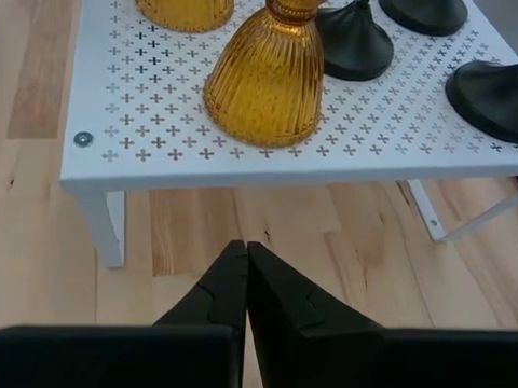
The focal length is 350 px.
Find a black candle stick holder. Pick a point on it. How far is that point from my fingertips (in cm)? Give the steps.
Where the fingertips would meet: pixel (248, 256), depth: about 10.9 cm
Black candle stick holder: pixel (501, 98), depth: about 21.3 cm
Ahead = object depth - fingertip depth = 21.3 - 10.9 = 10.4 cm
Right of the fingertips: about 16.5 cm
Down from the fingertips: about -7.9 cm
Straight-line distance = sqrt(ahead^2 + right^2 + down^2) = sqrt(10.4^2 + 16.5^2 + (-7.9)^2) = 21.0 cm
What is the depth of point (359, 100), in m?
0.218
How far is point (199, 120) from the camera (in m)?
0.192
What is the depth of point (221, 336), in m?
0.035
